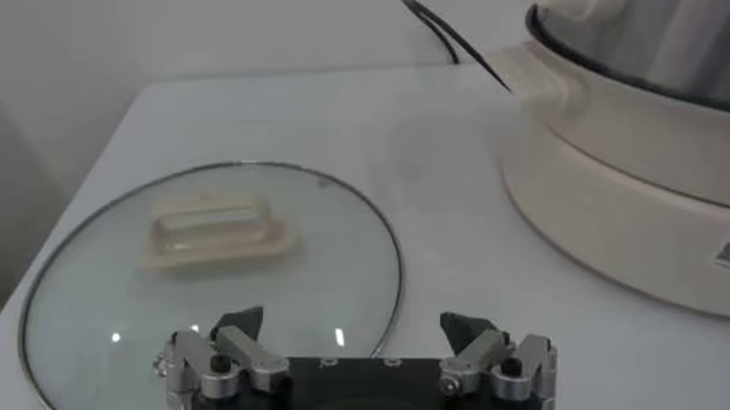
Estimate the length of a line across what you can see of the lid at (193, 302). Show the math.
Real size ~ 28.0 cm
Opposite edges: (31, 384), (376, 210)
Size in the image = sqrt((376 - 31)**2 + (384 - 210)**2) = 386 px
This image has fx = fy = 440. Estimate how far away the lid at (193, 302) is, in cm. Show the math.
Distance from the camera = focal length * real size / size in the image = 440 * 28.0 / 386 = 31.9 cm
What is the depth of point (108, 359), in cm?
28.7
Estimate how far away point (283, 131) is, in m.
0.51
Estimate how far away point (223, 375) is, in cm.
14.6
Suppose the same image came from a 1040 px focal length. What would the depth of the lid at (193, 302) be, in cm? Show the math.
Distance from the camera = focal length * real size / size in the image = 1040 * 28.0 / 386 = 75.4 cm
